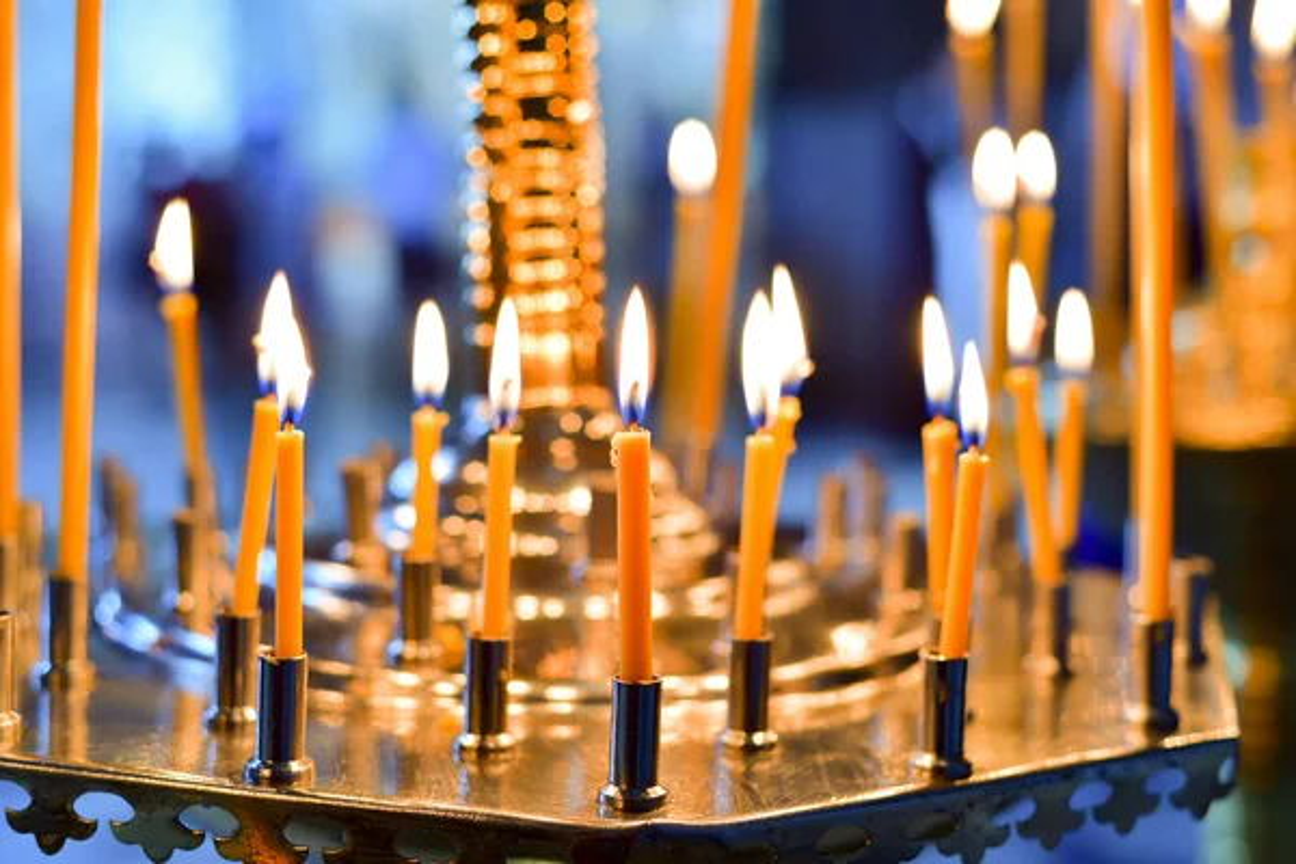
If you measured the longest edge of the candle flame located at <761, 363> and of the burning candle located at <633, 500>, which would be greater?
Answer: The burning candle, I'd say.
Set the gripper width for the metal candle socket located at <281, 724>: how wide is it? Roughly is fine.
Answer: About 1 centimetre.
